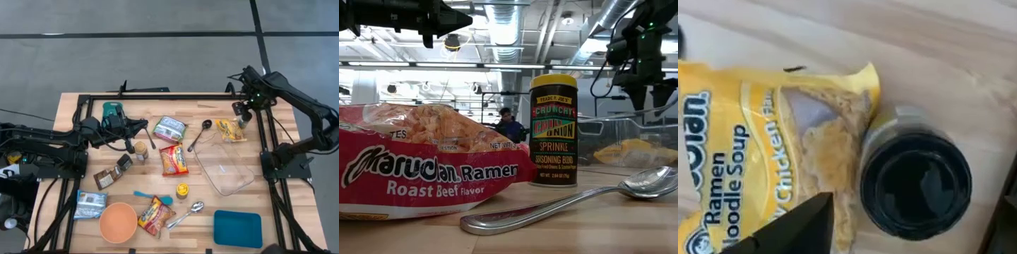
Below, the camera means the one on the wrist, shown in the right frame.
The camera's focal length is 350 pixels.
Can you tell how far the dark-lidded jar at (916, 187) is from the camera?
13cm

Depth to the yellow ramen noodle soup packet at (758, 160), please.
19cm

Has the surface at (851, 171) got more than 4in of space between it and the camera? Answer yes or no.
Yes

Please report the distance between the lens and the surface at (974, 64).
22cm

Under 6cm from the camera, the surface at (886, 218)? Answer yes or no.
No

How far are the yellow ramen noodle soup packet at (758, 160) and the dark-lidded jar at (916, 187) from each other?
10cm

